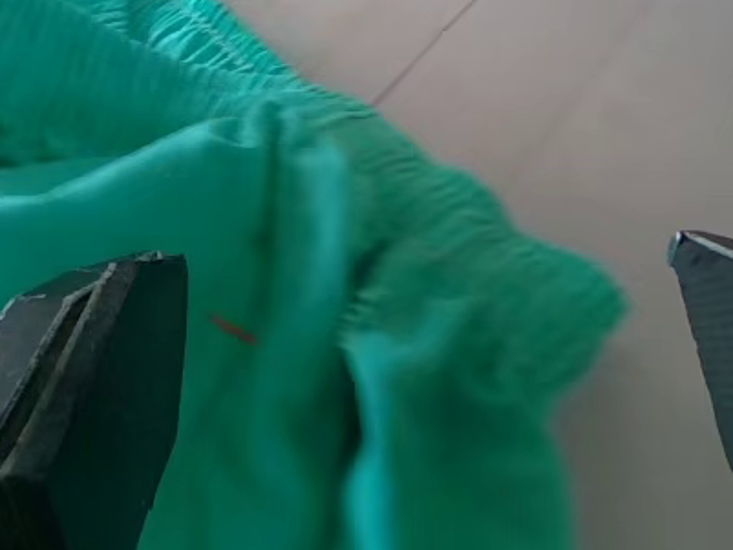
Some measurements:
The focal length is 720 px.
Judging from the image, how far is the spot at pixel (395, 41) from the gathered waistband located at (450, 247)?
[A] 35 mm [B] 75 mm [C] 16 mm
Answer: [B] 75 mm
How far does the gathered waistband located at (450, 247) lie from the point of view of this shot?
[A] 122 mm [B] 422 mm [C] 184 mm [D] 279 mm
Answer: [A] 122 mm
What's the depth of the spot at pixel (183, 33) in this frame?
[A] 353 mm [B] 1447 mm [C] 715 mm [D] 175 mm
Answer: [D] 175 mm
Less than 50 mm between the lens and the spot at pixel (244, 547)?
[A] Yes [B] No
Answer: [B] No
